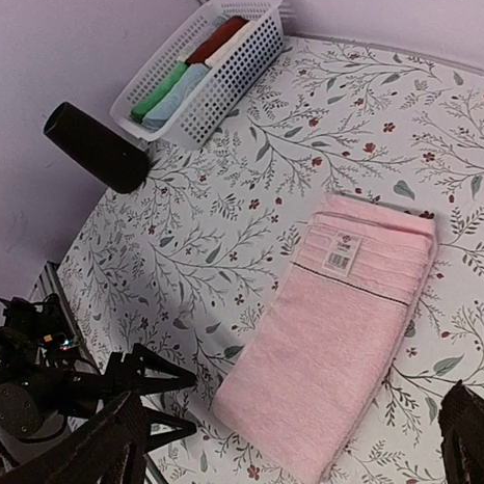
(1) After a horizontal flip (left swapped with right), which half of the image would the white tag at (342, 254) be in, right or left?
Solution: left
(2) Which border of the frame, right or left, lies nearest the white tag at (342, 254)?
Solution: right
